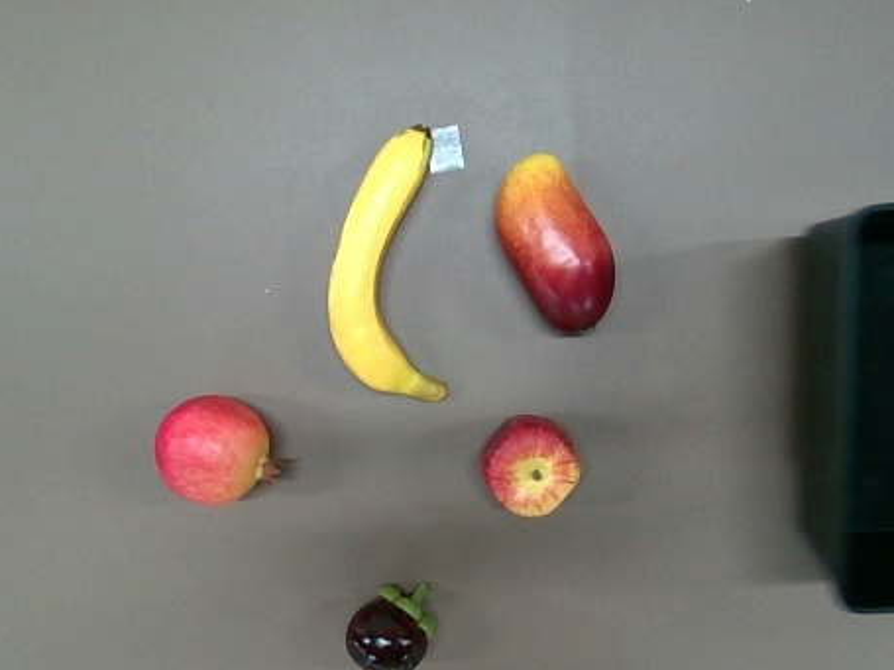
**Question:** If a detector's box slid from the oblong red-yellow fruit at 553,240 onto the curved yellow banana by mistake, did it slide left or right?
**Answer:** Left.

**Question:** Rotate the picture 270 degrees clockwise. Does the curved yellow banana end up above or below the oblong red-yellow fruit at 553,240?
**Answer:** Below.

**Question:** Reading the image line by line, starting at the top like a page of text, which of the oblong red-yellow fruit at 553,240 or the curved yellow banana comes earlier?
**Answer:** The oblong red-yellow fruit.

